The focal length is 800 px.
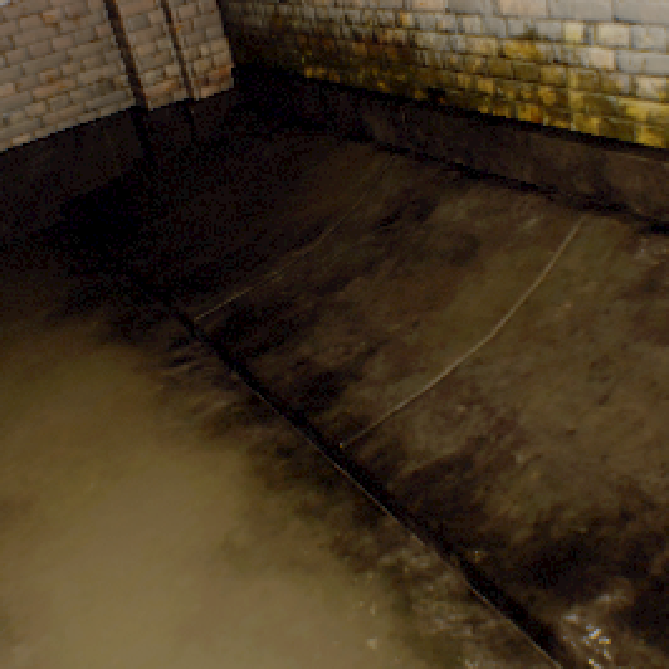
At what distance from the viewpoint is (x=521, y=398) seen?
9.03 feet

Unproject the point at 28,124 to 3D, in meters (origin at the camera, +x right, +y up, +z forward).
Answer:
(-2.08, 1.45, 5.34)

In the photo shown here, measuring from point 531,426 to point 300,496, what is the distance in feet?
2.68

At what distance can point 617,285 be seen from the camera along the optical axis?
2858 millimetres

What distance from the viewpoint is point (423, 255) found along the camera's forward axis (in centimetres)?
353

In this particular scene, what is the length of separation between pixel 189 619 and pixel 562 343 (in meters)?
1.50

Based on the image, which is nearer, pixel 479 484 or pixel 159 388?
pixel 479 484

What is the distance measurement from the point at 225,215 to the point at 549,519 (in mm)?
2860

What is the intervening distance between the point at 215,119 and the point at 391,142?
1777mm

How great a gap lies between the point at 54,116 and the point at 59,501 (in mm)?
3266

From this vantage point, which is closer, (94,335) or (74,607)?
(74,607)

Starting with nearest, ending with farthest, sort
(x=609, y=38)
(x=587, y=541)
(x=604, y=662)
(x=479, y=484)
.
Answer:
(x=604, y=662), (x=587, y=541), (x=479, y=484), (x=609, y=38)

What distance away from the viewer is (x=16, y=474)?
3.29 metres

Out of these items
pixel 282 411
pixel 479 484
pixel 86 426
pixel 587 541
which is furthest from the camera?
pixel 86 426

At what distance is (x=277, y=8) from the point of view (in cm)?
476

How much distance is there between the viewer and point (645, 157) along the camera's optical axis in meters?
2.87

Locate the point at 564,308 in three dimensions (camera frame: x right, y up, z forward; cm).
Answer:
(84, 12, 294)

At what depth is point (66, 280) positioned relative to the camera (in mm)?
4759

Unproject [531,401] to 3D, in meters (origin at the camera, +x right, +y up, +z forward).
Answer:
(0.66, -0.20, 2.73)

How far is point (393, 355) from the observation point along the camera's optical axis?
3149 millimetres

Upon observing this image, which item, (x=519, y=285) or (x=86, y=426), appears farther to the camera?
(x=86, y=426)

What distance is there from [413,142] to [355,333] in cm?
124

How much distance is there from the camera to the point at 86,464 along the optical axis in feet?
10.7
